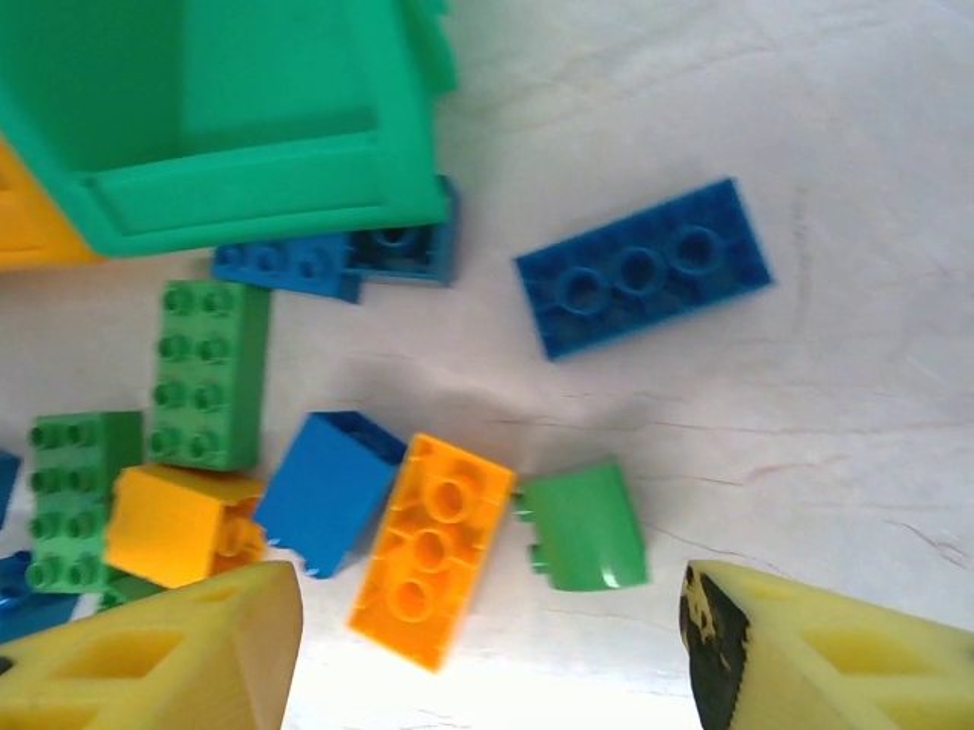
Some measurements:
| sideways move to the blue brick at 674,259 | Right by 0.052 m. |
| distance, fingertips to the small green brick at 207,394 | 0.142 m. |
| the blue brick at 674,259 depth estimate | 0.164 m. |
